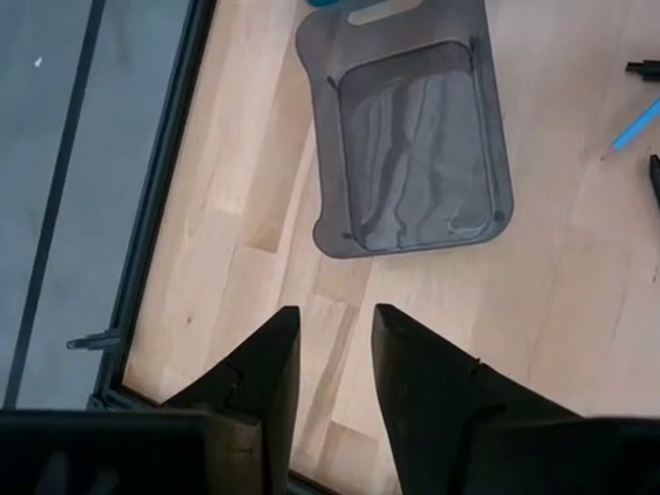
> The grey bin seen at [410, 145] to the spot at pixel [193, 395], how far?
36.8 cm
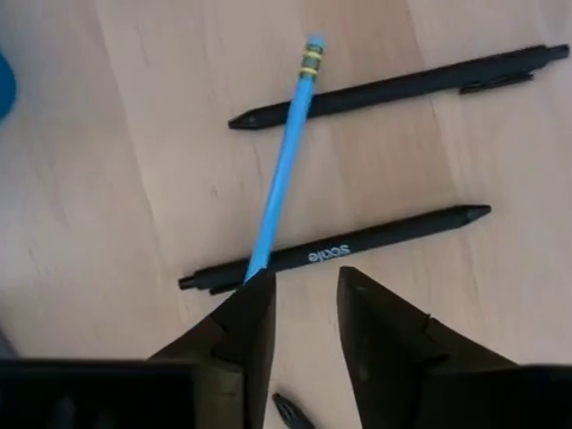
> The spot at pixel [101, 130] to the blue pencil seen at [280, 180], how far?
9.6 cm
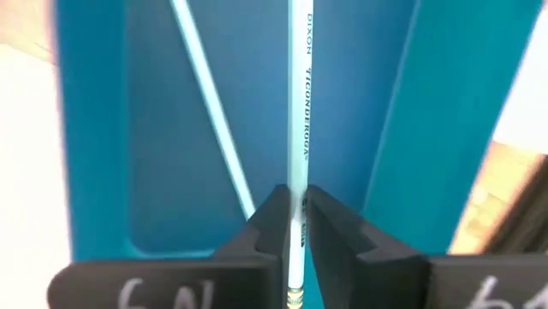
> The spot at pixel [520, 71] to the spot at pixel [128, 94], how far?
19.1 cm
